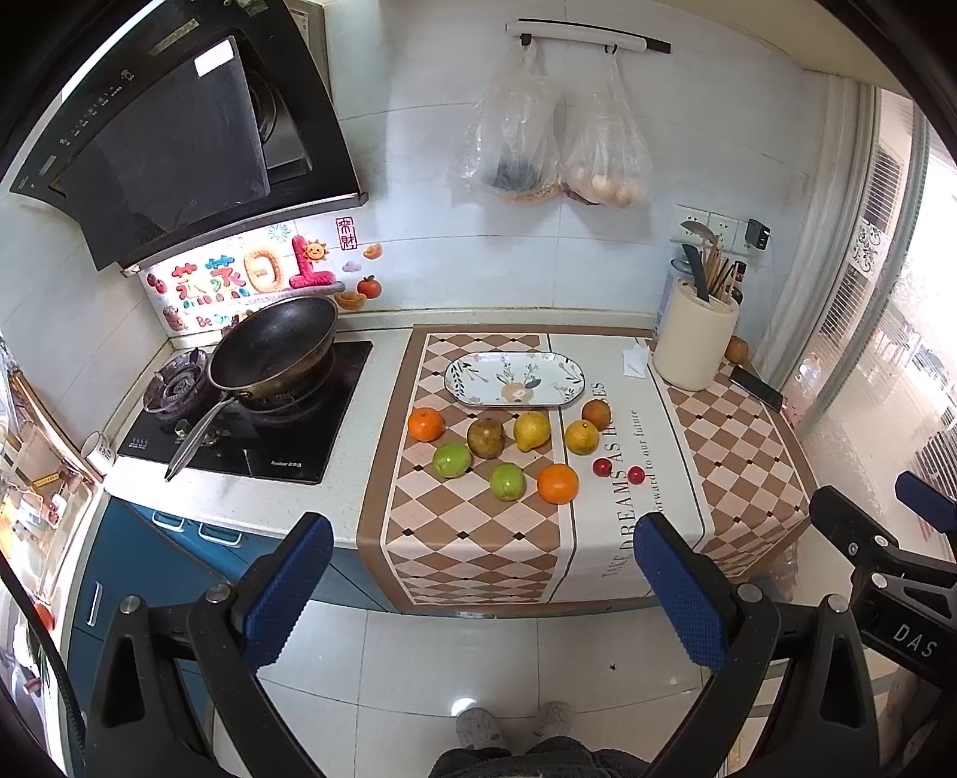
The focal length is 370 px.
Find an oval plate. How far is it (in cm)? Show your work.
Position in the image: (486, 379)
Endpoints: (444, 379), (583, 379)
Size in the image = 583 - 444 = 139 px
Actual size ≈ 27.9 cm
Distance from the camera = focal length · actual size / size in the image = 370 · 27.9 / 139 = 74.3 cm
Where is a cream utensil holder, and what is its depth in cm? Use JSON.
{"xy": [695, 328], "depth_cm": 62.3}
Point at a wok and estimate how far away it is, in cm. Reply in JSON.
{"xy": [274, 349], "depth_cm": 74.5}
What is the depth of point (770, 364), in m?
0.76
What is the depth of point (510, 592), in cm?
62.9
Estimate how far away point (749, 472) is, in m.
0.56
